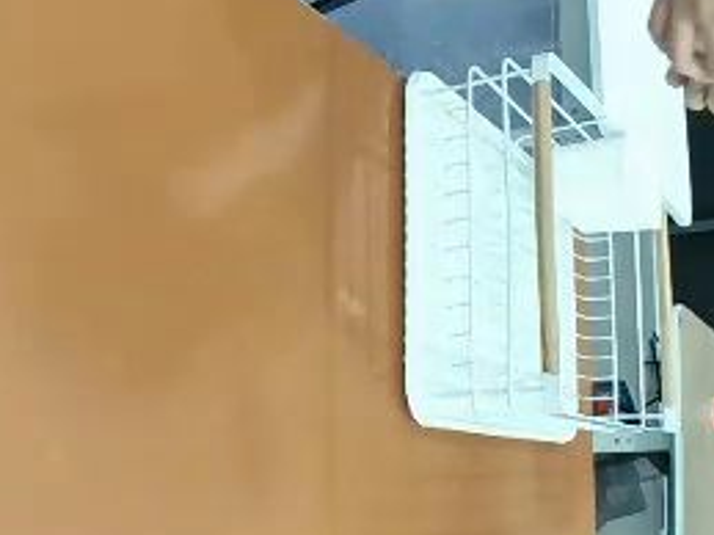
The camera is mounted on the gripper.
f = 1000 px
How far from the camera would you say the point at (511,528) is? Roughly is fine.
0.98 m
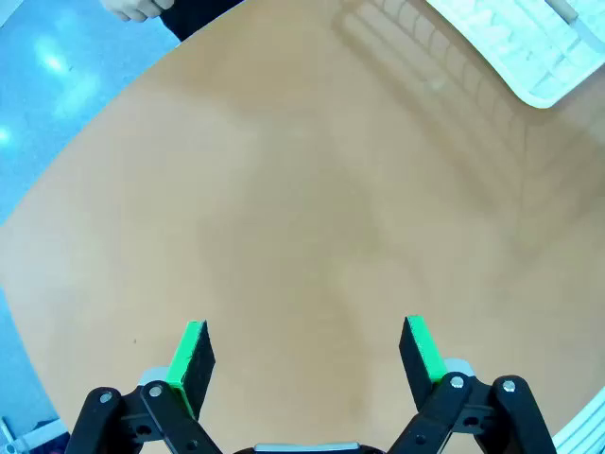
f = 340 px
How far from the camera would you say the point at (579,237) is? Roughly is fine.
0.27 m
